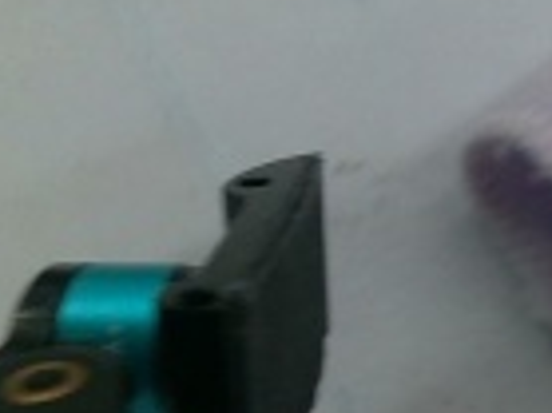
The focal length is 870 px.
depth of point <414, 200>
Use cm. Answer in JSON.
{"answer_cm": 13.0}
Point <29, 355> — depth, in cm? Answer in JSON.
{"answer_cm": 7.5}
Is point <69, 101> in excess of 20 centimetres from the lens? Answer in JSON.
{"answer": false}
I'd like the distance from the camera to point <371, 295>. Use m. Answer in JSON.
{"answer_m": 0.125}
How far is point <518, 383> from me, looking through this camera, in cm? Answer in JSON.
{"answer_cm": 11.6}
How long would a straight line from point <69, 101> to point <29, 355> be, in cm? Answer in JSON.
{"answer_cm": 7.7}
